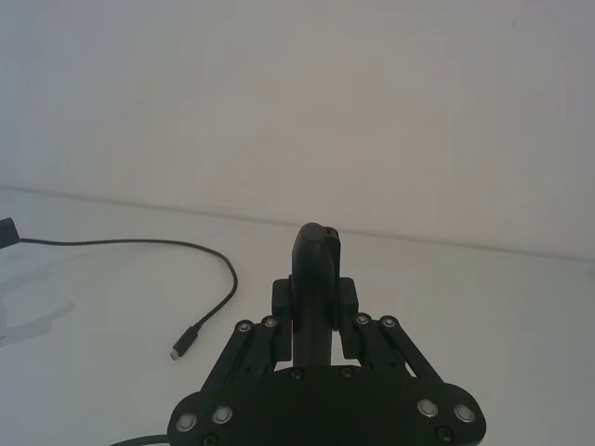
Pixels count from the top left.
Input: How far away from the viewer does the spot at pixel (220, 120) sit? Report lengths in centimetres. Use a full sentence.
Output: The spot at pixel (220, 120) lies at roughly 52.9 centimeters from the camera.
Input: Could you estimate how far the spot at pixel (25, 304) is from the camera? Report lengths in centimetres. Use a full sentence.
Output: In this image, the depth of the spot at pixel (25, 304) is roughly 36.8 centimeters.
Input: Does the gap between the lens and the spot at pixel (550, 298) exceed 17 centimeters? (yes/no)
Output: yes
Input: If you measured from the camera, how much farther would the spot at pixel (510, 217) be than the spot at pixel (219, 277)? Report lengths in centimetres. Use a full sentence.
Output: With the spot at pixel (219, 277) set to zero depth, the spot at pixel (510, 217) sits at 9.1 centimeters.
